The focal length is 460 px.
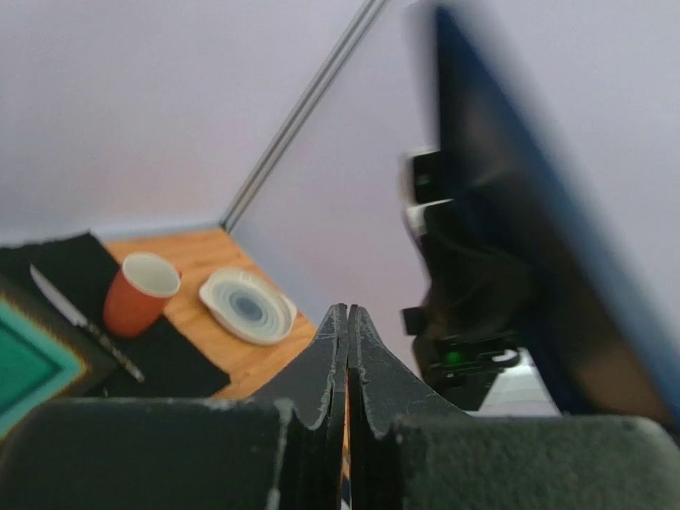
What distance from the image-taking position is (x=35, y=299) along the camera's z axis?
1.988 feet

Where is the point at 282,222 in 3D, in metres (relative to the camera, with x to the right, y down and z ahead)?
(-0.130, -0.074, 1.064)

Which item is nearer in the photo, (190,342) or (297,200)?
(190,342)

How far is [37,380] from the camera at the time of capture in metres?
0.536

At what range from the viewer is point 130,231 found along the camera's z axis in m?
0.874

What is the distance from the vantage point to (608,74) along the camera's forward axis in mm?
761

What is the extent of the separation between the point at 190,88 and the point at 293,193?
0.350 metres

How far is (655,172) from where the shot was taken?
752 millimetres

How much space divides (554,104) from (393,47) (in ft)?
1.093

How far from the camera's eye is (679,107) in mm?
729

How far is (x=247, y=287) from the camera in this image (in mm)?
947

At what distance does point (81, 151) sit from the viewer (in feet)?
2.222

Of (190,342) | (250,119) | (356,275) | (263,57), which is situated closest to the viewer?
(190,342)

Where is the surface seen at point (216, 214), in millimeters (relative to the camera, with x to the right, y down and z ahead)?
(-287, -93, 1079)

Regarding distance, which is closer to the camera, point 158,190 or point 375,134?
point 158,190

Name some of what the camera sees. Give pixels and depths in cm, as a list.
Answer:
- orange cup [137, 292]: 62.2 cm
- knife [81, 321]: 64.4 cm

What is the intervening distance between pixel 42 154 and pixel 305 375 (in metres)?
0.697

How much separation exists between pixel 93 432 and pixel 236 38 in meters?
0.815
